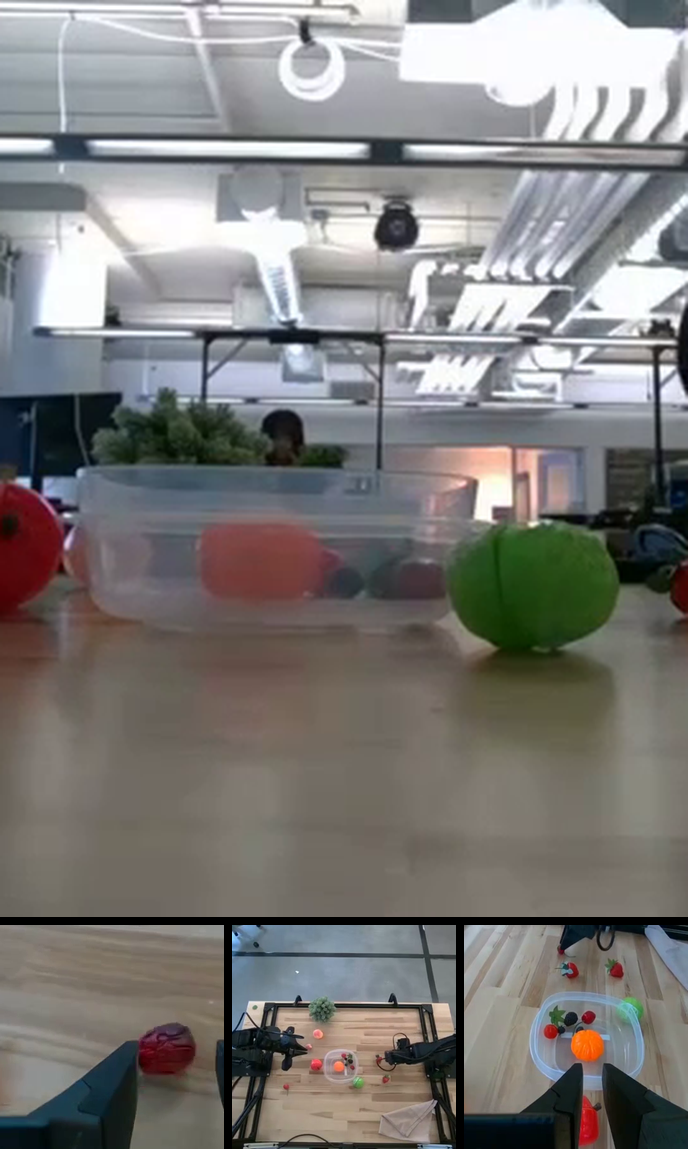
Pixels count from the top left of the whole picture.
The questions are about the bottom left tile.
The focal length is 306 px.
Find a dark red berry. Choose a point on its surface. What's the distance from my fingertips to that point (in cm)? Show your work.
Where the fingertips would meet: at (181, 1054), depth ≈ 10.9 cm
Dark red berry: at (167, 1049), depth ≈ 11.3 cm
Forward = object depth - fingertip depth = 11.3 - 10.9 = 0.4 cm
Right of the fingertips ≈ -0.5 cm
Down from the fingertips ≈ -0.1 cm
Distance = √(forward² + right² + down²) = √(0.4² + (-0.5)² + (-0.1)²) = 0.6 cm
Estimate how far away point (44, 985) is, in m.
0.134
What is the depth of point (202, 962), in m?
0.127
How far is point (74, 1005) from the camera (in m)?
0.131
